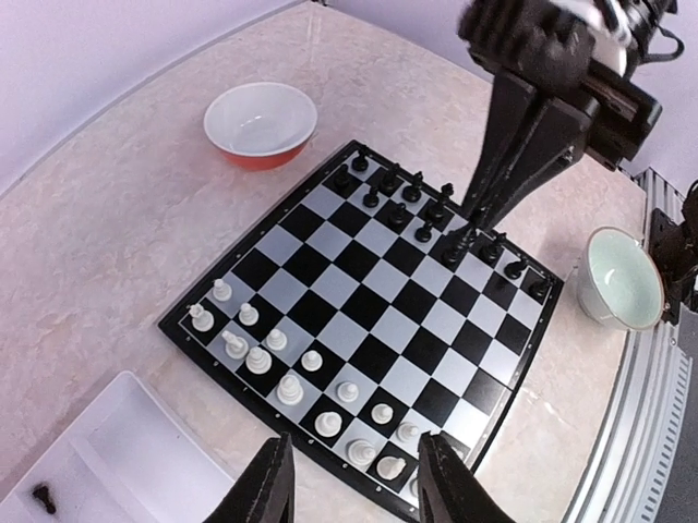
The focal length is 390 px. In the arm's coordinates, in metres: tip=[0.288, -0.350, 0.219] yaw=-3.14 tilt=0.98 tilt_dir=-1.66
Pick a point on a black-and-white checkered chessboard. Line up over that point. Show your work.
Black-and-white checkered chessboard: at (437, 342)
Where the gripper would land: (320, 459)
Gap right in the picture ≈ 0.099 m
Gap up in the picture ≈ 0.095 m
Picture right, in the arm's axes = (cos(yaw), sin(yaw)) = (cos(-3.14), sin(-3.14)) = (-1.000, -0.002)
Picture up, in the arm's axes = (-sin(yaw), cos(yaw)) = (0.002, -1.000)
Move = gap right * picture right + gap up * picture up = 0.099 * (-1.000, -0.002) + 0.095 * (0.002, -1.000) = (-0.099, -0.095) m
New position = tip + move = (0.288, -0.350) + (-0.099, -0.095) = (0.189, -0.445) m
Length of the move = sqrt((-0.099)^2 + (-0.095)^2) = 0.137 m
Lined up before moving (within 0.02 m)? 0.137 >= 0.02, so no
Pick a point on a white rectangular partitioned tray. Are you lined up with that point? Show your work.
White rectangular partitioned tray: at (127, 463)
Where the gripper would land: (320, 459)
Gap right in the picture ≈ -0.157 m
Gap up in the picture ≈ -0.018 m
Picture right, in the arm's axes = (cos(yaw), sin(yaw)) = (cos(-3.14), sin(-3.14)) = (-1.000, -0.002)
Picture up, in the arm's axes = (-sin(yaw), cos(yaw)) = (0.002, -1.000)
Move = gap right * picture right + gap up * picture up = -0.157 * (-1.000, -0.002) + (-0.018) * (0.002, -1.000) = (0.157, 0.018) m
New position = tip + move = (0.288, -0.350) + (0.157, 0.018) = (0.445, -0.332) m
Length of the move = sqrt(0.157^2 + 0.018^2) = 0.158 m
Lined up (within 0.02 m)? 0.158 >= 0.02, so no
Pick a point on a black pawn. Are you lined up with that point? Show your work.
Black pawn: at (412, 191)
Where the gripper would land: (320, 459)
Gap right in the picture ≈ 0.090 m
Gap up in the picture ≈ 0.251 m
Picture right, in the arm's axes = (cos(yaw), sin(yaw)) = (cos(-3.14), sin(-3.14)) = (-1.000, -0.002)
Picture up, in the arm's axes = (-sin(yaw), cos(yaw)) = (0.002, -1.000)
Move = gap right * picture right + gap up * picture up = 0.090 * (-1.000, -0.002) + 0.251 * (0.002, -1.000) = (-0.089, -0.251) m
New position = tip + move = (0.288, -0.350) + (-0.089, -0.251) = (0.199, -0.601) m
Length of the move = sqrt((-0.089)^2 + (-0.251)^2) = 0.266 m
Lined up (within 0.02 m)? 0.266 >= 0.02, so no
